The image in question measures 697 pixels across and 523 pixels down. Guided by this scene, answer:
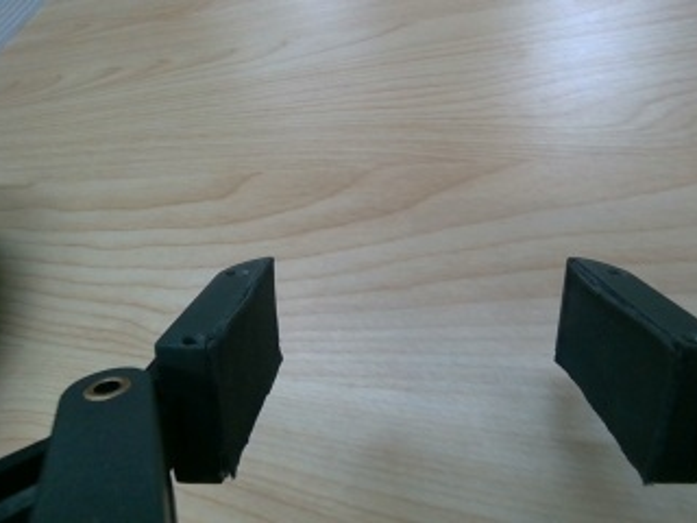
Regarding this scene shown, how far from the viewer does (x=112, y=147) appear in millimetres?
254

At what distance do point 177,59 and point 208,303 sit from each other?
25.2 centimetres

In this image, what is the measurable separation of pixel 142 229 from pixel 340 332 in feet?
0.360

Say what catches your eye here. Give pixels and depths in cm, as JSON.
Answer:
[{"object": "bare table", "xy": [443, 164], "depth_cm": 17.4}]

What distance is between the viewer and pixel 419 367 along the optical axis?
13.6 cm

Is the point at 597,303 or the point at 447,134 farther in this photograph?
the point at 447,134

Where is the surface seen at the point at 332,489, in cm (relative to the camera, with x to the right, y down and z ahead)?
(-0.4, 6.0, 12.6)

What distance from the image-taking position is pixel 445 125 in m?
0.184

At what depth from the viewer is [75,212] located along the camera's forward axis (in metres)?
0.232

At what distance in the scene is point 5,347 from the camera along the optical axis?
0.197 meters

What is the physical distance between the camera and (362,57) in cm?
22.7

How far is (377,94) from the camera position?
20.8cm

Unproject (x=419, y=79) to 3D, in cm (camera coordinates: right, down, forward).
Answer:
(3.1, -7.9, 20.5)

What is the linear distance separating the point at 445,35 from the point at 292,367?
0.165 meters

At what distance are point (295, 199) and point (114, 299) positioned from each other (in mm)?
81

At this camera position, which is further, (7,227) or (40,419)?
(7,227)

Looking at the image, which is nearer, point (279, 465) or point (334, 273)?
point (279, 465)

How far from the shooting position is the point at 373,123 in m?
0.199
